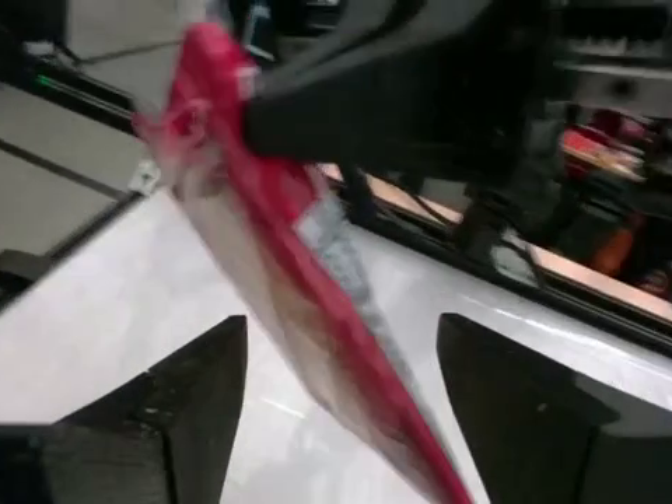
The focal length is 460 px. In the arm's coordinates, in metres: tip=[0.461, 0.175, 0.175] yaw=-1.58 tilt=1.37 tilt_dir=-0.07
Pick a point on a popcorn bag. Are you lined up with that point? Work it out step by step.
Popcorn bag: pixel (259, 203)
Where the gripper would land, going straight down: (341, 332)
Offset right in the image ~ -0.027 m
Offset up in the image ~ 0.015 m
Image right, in the arm's axes = (cos(yaw), sin(yaw)) = (cos(-1.58), sin(-1.58)) = (-0.009, -1.000)
Image up, in the arm's axes = (-sin(yaw), cos(yaw)) = (1.000, -0.009)
Move = offset right * image right + offset up * image up = -0.027 * (-0.009, -1.000) + 0.015 * (1.000, -0.009) = (0.015, 0.027) m
Target = tip + move = (0.461, 0.175) + (0.015, 0.027) = (0.476, 0.202) m
Length of the move = sqrt(0.015**2 + 0.027**2) = 0.031 m
Lined up (within 0.02 m)? 0.031 >= 0.02, so no
